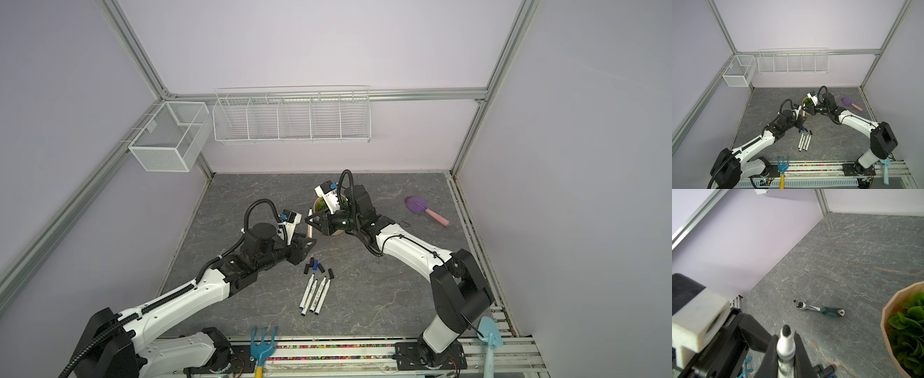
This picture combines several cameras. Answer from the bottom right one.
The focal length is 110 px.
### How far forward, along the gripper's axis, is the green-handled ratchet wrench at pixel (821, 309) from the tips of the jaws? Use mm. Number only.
179

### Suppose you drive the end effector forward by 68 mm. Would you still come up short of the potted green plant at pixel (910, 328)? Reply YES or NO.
NO.

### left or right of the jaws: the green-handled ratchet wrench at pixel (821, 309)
right

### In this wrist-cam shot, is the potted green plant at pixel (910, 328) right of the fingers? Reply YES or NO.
YES.

